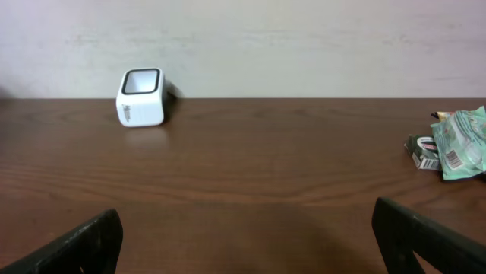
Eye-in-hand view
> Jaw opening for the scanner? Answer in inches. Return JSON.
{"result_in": 3.6}
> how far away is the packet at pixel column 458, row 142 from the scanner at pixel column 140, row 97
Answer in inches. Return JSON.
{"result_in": 20.2}
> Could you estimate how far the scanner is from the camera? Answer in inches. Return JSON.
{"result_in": 18.4}
